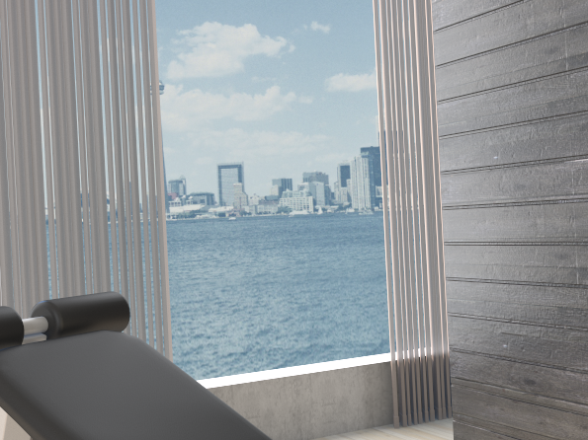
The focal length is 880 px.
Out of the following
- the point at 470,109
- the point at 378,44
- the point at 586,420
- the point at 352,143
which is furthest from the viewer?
the point at 352,143

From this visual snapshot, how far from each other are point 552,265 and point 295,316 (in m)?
29.9

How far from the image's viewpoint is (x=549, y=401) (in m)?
2.66

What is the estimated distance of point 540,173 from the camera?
2.66m

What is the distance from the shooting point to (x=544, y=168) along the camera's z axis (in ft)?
8.67

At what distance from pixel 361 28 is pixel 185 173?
8418 mm

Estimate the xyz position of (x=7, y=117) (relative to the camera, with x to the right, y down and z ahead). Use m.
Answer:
(-0.93, -0.33, 2.89)

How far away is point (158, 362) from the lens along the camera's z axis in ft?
5.06

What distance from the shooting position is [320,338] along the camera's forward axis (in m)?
32.3

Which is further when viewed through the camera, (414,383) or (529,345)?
(414,383)

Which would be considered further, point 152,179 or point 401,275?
point 401,275

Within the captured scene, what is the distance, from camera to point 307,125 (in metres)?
32.3

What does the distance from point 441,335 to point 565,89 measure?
142cm

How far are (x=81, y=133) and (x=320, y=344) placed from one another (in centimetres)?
2981

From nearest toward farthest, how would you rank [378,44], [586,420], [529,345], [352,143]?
1. [586,420]
2. [529,345]
3. [378,44]
4. [352,143]

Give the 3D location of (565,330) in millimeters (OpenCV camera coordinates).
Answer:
(814, 330, 2589)

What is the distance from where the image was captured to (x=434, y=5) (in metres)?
3.10

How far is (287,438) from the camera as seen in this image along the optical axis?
3408mm

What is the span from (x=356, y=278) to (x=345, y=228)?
1.90 m

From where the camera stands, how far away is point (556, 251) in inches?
103

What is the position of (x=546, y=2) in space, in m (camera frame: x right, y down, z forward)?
(0.76, -0.66, 2.60)

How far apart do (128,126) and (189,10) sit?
30581 millimetres

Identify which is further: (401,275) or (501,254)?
(401,275)
